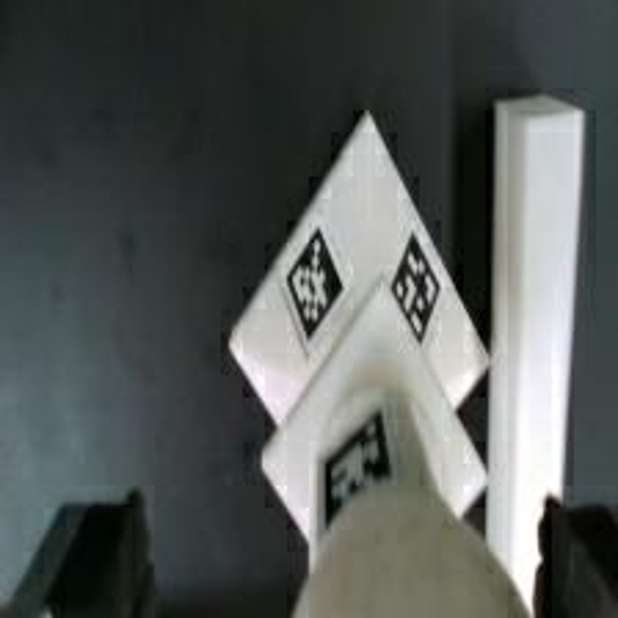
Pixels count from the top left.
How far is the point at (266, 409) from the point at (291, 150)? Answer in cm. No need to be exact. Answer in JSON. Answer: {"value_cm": 8}
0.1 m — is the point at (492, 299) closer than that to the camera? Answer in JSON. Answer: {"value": false}
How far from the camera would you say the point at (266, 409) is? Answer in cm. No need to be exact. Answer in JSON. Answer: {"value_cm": 22}
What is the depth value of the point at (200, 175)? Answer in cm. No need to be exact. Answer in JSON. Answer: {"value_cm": 20}
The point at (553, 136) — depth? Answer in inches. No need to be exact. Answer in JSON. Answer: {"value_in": 7}
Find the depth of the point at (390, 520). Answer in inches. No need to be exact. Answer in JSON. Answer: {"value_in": 4}
